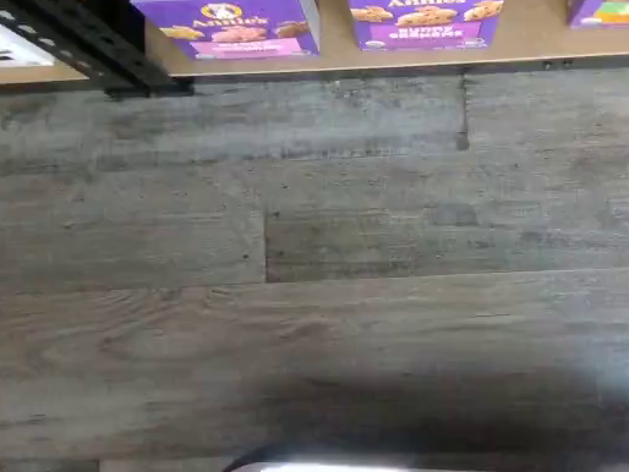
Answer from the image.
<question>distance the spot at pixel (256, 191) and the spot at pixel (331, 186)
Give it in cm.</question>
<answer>approximately 8.8cm</answer>
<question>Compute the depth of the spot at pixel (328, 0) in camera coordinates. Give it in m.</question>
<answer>approximately 0.798m</answer>
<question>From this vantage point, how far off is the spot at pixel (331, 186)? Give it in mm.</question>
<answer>approximately 855mm</answer>
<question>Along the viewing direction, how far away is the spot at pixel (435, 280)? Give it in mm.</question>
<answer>approximately 830mm</answer>
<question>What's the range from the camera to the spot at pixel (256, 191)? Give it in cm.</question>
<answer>approximately 86.7cm</answer>
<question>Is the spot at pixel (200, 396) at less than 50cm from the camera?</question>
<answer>no</answer>
